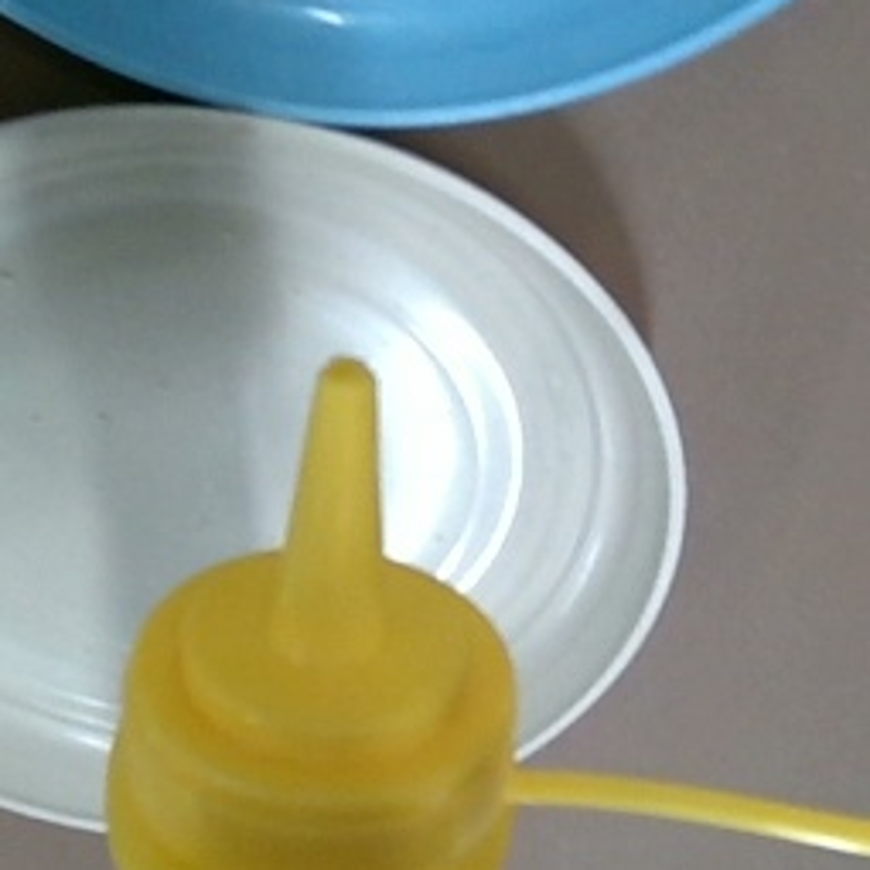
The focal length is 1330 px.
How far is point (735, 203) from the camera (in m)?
0.256
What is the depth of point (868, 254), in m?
0.265
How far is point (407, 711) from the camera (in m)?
0.121
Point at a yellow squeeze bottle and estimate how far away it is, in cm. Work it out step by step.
Position in the image: (308, 765)
Opposite edges: (110, 841), (504, 647)
Size in the image = sqrt((504 - 110)^2 + (841 - 647)^2) = 439 px
True size: about 4.3 cm
Distance = focal length * true size / size in the image = 1330 * 4.3 / 439 = 13.0 cm
